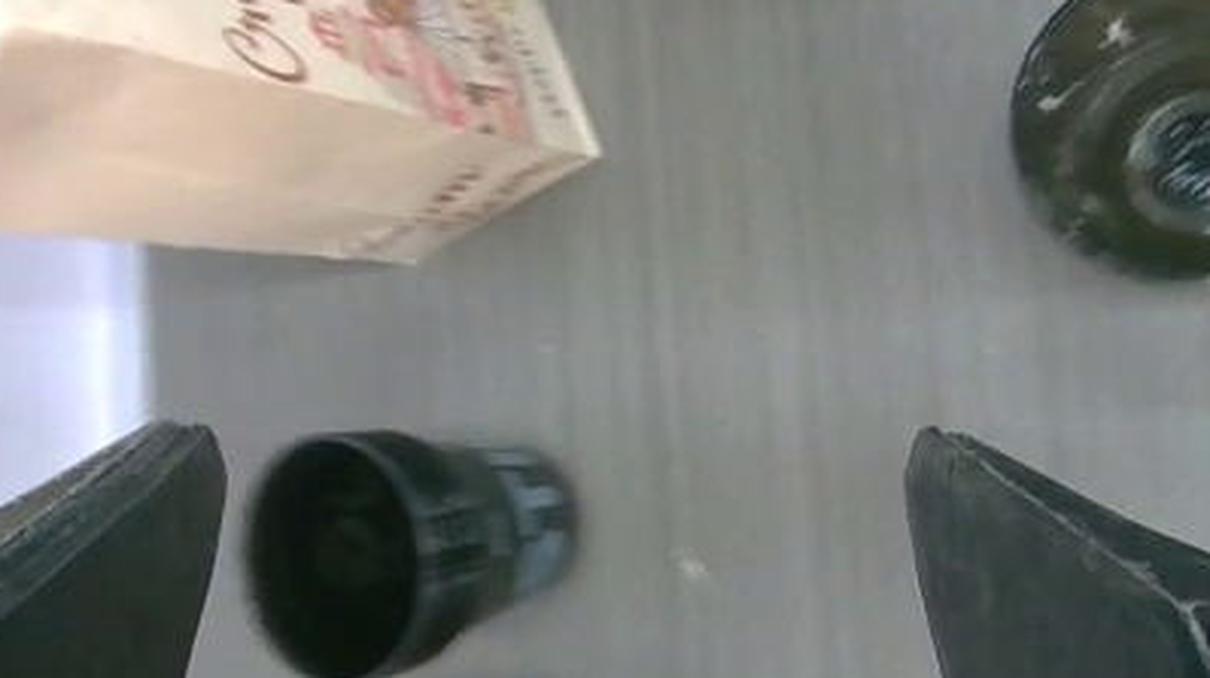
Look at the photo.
Which way, up or down in the image, would the cup at (387, 548) have to slide to end up at the black round lid at (1199, 98)?
=> up
Left or right: which way does the black round lid at (1199, 98) travel to reach the cup at (387, 548) in this shot?
=> left
Does the cup at (387, 548) measure over 1 inch across? True or false?
=> true
